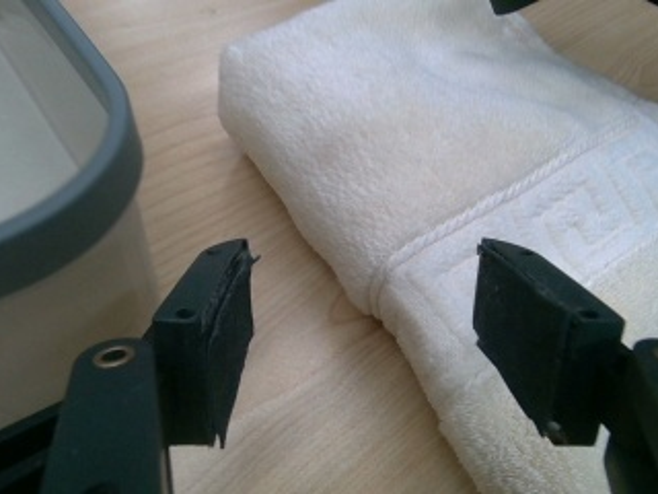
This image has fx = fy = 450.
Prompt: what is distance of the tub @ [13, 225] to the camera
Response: approximately 3.1 inches

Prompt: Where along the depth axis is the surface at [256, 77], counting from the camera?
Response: approximately 7.1 inches

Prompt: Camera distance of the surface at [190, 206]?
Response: approximately 7.9 inches

